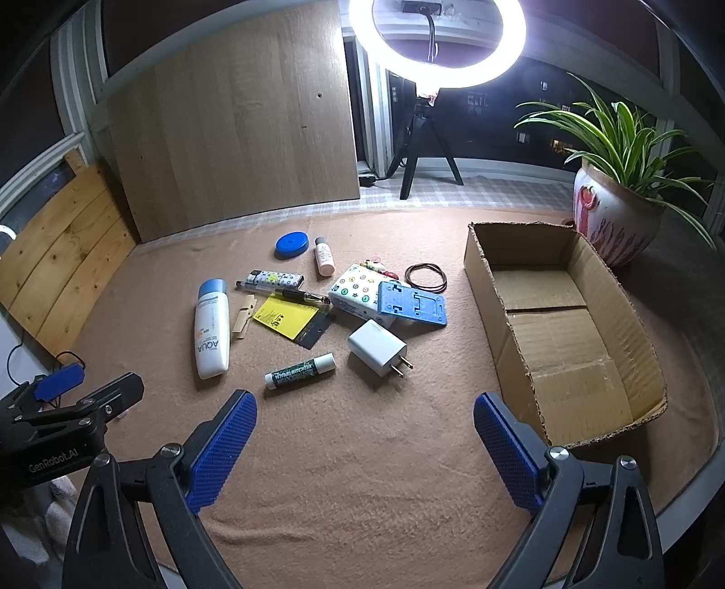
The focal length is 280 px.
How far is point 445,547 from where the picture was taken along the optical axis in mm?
153

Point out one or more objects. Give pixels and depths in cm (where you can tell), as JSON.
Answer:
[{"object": "empty brown cardboard box", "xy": [584, 389], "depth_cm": 21.1}, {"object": "white-and-green lip-balm tube", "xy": [299, 370], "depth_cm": 25.5}, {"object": "ring light", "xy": [435, 42]}, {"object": "potted plant", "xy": [620, 181]}]

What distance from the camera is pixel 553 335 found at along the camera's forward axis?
0.258 m

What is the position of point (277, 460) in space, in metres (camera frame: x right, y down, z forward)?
(-0.076, 0.128, 0.214)

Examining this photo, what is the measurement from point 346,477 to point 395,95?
61.6cm

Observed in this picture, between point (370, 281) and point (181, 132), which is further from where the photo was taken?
point (181, 132)

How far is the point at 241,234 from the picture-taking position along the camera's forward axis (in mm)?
453

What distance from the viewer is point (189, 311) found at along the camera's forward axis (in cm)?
34.5

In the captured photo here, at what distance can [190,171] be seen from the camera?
0.432 meters

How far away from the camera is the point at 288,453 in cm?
21.8

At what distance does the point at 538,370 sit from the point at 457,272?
16.0cm

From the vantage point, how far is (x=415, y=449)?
21.2cm

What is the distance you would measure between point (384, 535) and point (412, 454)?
7.4 centimetres

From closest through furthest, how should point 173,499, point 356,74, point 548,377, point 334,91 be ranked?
point 173,499, point 548,377, point 334,91, point 356,74

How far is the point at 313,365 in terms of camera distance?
0.257 meters

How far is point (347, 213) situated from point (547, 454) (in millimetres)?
445

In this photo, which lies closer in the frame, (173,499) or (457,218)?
(173,499)

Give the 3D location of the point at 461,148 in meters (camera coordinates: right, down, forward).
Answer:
(0.224, -0.384, 0.538)
